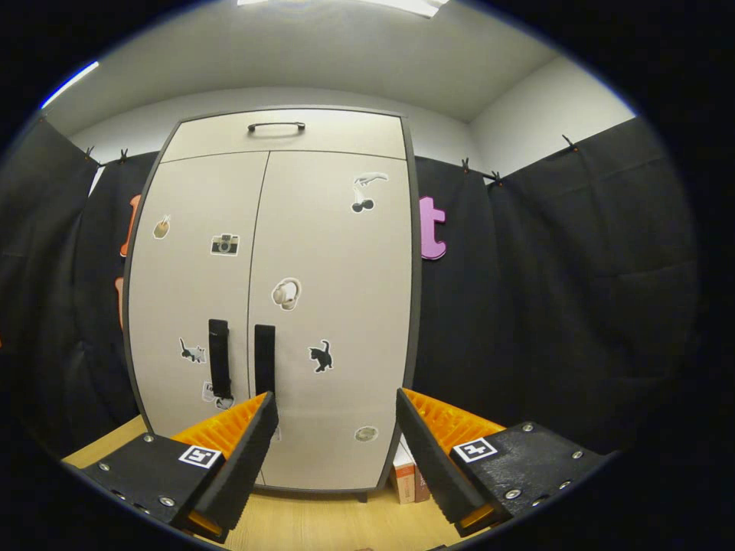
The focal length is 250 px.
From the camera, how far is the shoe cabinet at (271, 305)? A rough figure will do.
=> About 37 cm
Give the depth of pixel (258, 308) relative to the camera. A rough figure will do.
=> About 36 cm
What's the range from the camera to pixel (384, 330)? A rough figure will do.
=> About 39 cm
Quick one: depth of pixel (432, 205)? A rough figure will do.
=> About 108 cm
